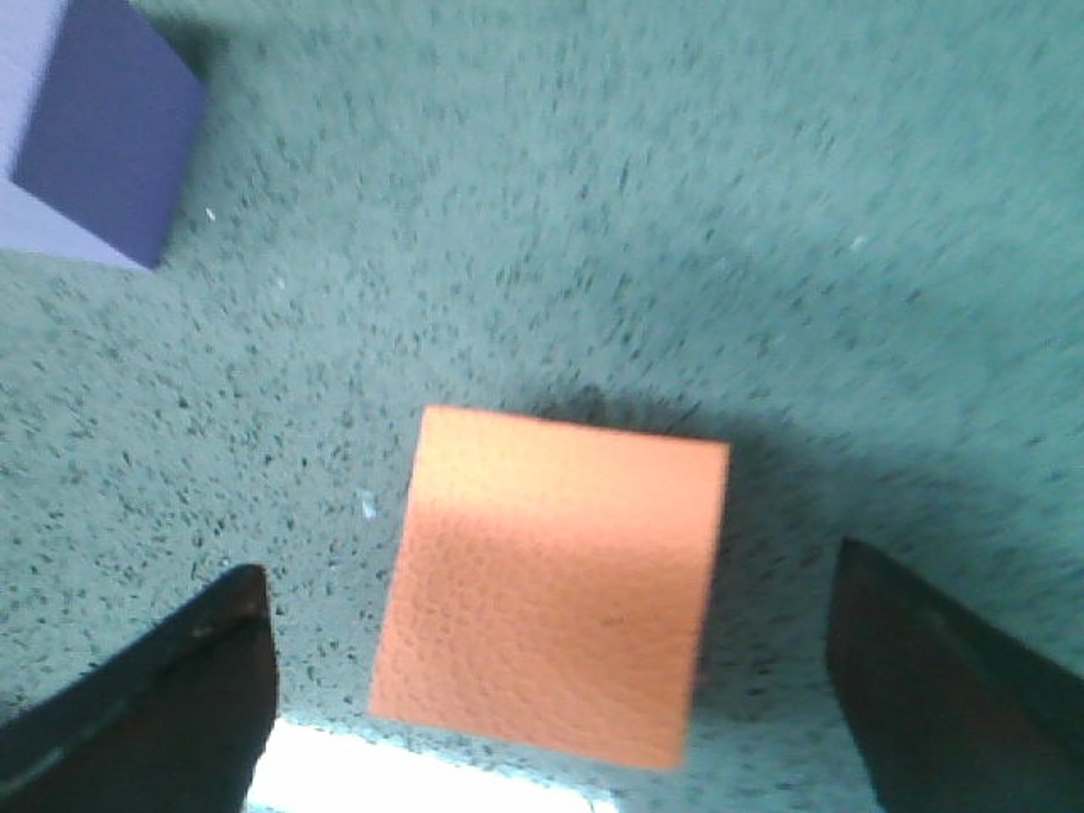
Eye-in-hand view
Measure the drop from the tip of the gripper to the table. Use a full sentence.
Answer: To bring its tips level with the table, the hand must descend 9.9 centimeters.
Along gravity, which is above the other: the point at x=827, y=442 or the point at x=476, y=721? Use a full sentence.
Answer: Of the point at x=827, y=442 and the point at x=476, y=721, the point at x=476, y=721 is higher.
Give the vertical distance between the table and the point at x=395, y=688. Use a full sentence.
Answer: The point at x=395, y=688 is 6.1 centimeters above the table.
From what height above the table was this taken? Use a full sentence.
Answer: The lens's height over the table is 21.9 centimeters.
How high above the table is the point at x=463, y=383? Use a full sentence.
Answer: Relative to the table, the height of the point at x=463, y=383 is 0.0 centimeters.
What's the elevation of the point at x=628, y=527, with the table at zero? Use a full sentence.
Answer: Relative to the table, the height of the point at x=628, y=527 is 6.1 centimeters.
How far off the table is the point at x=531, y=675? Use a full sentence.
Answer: The point at x=531, y=675 is 6.1 centimeters above the table.
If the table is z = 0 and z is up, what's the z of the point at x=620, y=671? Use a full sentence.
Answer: Relative to the table, the height of the point at x=620, y=671 is 6.1 centimeters.
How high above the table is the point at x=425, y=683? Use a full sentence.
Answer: Measured up from the table, the point at x=425, y=683 is at 6.1 centimeters.
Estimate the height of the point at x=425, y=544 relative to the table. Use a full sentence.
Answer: Measured up from the table, the point at x=425, y=544 is at 6.2 centimeters.
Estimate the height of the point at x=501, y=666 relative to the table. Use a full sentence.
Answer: Relative to the table, the height of the point at x=501, y=666 is 6.1 centimeters.
